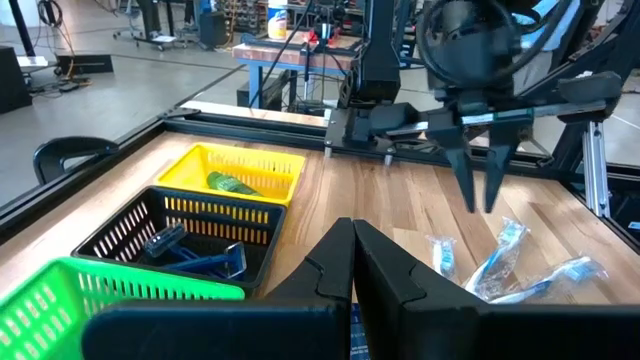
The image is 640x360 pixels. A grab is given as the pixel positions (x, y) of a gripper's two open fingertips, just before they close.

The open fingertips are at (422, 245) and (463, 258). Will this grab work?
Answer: Yes

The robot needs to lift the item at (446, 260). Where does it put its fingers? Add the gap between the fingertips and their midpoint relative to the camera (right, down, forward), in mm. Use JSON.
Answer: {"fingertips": [[422, 246], [462, 258]], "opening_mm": 46, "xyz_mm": [140, 80, 375]}

